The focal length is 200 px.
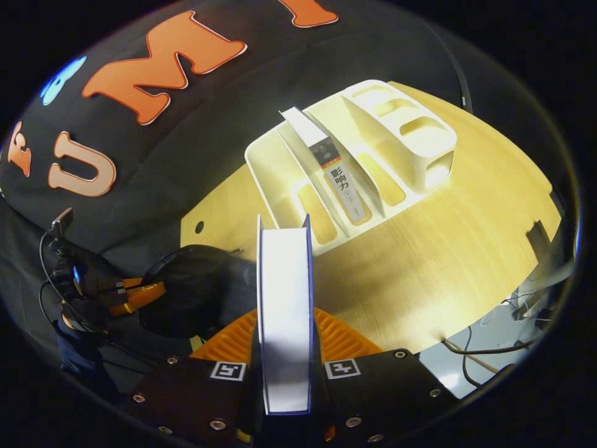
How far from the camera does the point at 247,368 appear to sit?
2.42 inches

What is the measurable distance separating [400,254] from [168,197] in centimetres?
78.8

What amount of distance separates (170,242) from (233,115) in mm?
815

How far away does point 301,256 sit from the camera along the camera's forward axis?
4.81 inches

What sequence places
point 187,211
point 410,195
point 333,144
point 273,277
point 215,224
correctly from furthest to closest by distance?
point 187,211 → point 215,224 → point 410,195 → point 333,144 → point 273,277

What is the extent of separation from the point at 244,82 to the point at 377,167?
1.353 ft

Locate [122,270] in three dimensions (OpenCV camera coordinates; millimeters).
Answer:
(-940, 284, 735)

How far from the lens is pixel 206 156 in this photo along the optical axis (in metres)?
0.576

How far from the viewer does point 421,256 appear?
0.292 meters

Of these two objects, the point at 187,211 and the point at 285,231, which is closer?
the point at 285,231

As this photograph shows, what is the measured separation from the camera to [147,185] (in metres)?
0.551

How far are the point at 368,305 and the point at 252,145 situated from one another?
41.1 centimetres

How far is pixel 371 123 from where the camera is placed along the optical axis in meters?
0.305

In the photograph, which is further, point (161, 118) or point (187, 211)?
point (187, 211)

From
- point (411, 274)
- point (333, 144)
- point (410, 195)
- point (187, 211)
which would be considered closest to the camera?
point (333, 144)

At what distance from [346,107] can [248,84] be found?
271 millimetres

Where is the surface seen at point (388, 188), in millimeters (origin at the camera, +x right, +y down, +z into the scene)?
(187, -83, 376)

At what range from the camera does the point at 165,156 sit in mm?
491

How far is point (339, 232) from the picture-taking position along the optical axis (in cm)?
39.5

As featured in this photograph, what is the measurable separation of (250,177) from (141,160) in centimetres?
37.8

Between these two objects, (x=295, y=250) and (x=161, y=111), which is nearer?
(x=295, y=250)

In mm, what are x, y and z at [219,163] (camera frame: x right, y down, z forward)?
(-271, -241, 630)

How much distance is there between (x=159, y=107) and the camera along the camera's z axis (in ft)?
1.088
